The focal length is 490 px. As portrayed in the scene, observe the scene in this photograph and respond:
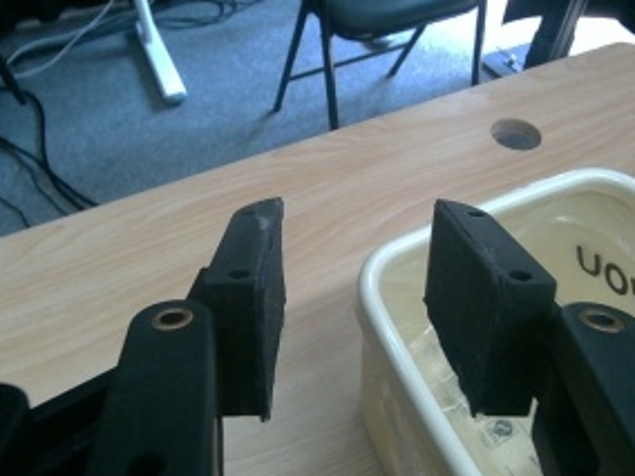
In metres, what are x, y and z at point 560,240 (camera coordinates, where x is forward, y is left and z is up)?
(0.272, -0.136, -0.001)

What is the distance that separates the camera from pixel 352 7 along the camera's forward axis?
3.216 ft

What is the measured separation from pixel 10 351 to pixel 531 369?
375mm

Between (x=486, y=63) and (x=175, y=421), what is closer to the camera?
(x=175, y=421)

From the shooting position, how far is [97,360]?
342 millimetres

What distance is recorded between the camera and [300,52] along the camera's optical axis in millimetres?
1635

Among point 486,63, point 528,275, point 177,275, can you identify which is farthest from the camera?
point 486,63

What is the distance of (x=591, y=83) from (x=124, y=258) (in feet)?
1.711

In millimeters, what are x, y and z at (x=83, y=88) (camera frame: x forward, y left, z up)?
(1573, 770, 494)

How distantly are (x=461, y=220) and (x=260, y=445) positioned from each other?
0.846ft

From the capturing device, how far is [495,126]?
49.6 centimetres

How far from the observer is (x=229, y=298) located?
76 millimetres

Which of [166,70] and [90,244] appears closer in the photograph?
[90,244]

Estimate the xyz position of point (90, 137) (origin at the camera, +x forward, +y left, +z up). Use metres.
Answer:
(1.423, 0.674, 0.299)

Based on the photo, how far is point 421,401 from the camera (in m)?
0.177

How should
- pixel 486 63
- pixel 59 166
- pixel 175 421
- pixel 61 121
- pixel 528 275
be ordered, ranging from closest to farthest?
1. pixel 175 421
2. pixel 528 275
3. pixel 59 166
4. pixel 61 121
5. pixel 486 63

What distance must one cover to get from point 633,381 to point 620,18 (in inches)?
66.73

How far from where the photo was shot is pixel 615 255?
0.260 metres

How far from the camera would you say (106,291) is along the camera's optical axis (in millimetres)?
377

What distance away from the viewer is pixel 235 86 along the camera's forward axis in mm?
1565

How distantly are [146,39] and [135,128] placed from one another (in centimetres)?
42.2

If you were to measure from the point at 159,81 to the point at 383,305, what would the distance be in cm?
153.9

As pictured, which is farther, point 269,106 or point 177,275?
point 269,106
